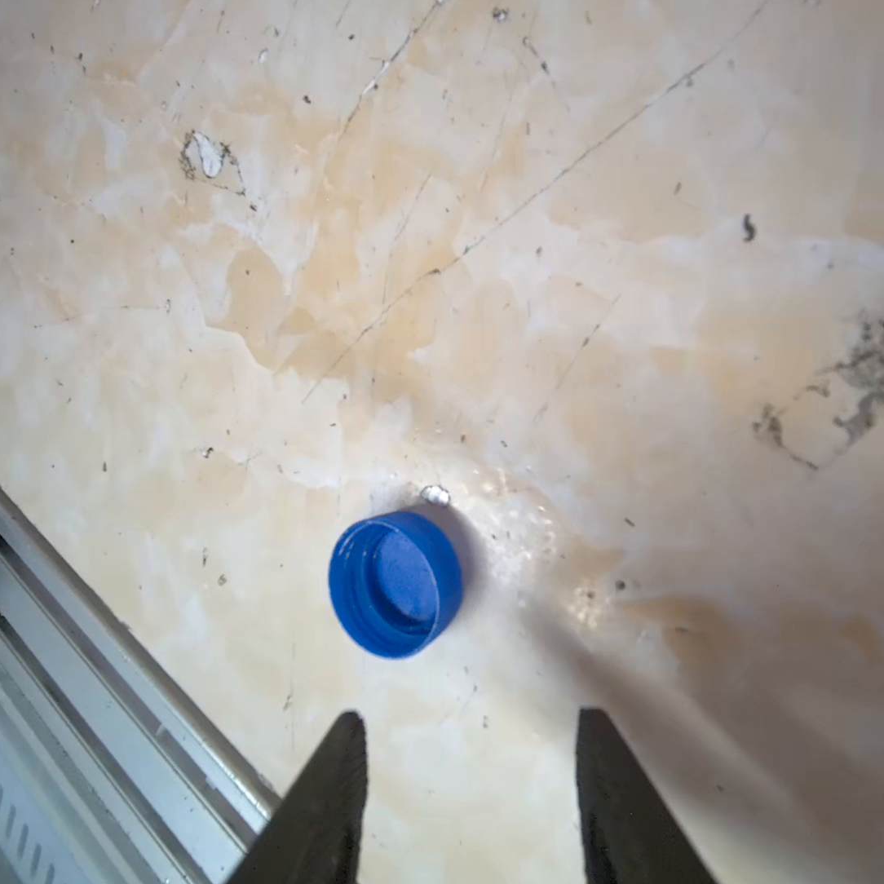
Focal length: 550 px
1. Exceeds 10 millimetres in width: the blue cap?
yes
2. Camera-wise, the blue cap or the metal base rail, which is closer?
the blue cap
